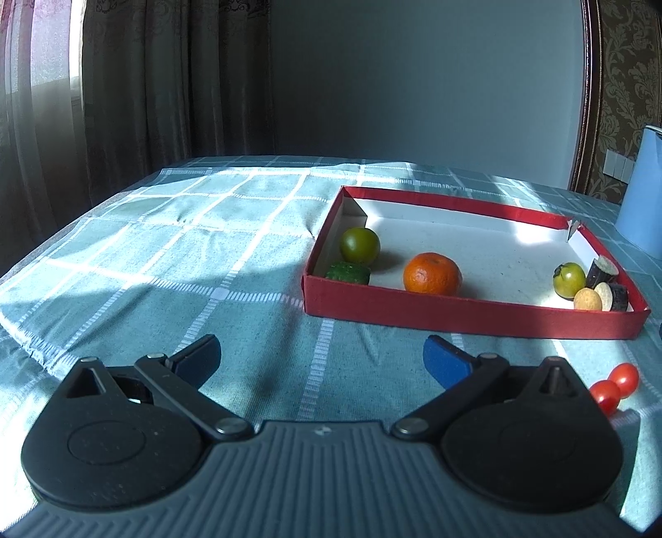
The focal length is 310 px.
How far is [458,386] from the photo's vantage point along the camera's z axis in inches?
2.99

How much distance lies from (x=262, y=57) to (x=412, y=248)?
1208mm

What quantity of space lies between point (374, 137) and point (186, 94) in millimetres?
710

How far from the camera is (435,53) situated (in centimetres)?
87.2

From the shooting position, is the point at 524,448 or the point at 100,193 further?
the point at 100,193

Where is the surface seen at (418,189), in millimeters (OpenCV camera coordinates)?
(148, -113, 455)

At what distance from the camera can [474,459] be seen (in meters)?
0.046

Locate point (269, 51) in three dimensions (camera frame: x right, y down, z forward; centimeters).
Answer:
(-22.6, -90.4, 108.1)

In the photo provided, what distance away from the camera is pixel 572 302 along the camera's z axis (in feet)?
0.715

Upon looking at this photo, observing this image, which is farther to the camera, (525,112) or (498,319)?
(525,112)

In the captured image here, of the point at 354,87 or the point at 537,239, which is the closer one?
the point at 537,239

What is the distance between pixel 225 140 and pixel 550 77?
1.242m

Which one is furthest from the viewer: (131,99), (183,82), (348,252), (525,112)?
(525,112)

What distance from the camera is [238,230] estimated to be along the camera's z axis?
0.326 meters

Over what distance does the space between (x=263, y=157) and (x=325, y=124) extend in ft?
2.157

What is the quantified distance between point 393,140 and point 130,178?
932mm

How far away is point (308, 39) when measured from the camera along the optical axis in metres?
1.013

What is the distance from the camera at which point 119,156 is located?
0.720 meters

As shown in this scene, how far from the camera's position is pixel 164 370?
83mm

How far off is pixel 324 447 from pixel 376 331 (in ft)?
0.503

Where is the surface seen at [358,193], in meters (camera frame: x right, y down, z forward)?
(0.041, -0.080, 0.349)

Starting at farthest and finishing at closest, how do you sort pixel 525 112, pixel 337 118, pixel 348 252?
pixel 337 118 → pixel 525 112 → pixel 348 252

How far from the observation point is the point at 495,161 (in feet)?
3.198
